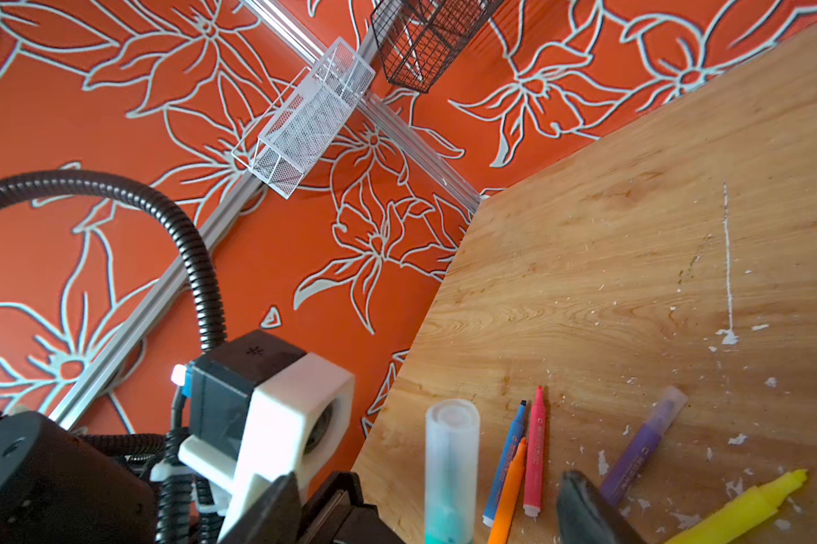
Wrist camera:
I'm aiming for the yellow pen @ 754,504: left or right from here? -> Right, as far as I can tell.
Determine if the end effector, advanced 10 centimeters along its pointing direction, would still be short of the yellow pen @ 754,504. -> No.
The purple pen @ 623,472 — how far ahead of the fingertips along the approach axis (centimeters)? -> The purple pen @ 623,472 is 13.5 centimeters ahead.
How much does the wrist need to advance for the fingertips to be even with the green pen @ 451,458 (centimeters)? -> Around 0.9 centimeters forward.
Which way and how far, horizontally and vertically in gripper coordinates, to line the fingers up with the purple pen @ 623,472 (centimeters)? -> Move the gripper 15.4 centimeters to the right and 17.4 centimeters down.
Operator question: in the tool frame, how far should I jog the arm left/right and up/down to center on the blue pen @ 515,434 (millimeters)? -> The alignment correction needed for the blue pen @ 515,434 in the end effector's frame is 96 millimeters to the right and 238 millimeters down.
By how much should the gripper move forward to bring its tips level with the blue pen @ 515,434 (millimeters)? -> About 227 millimeters.
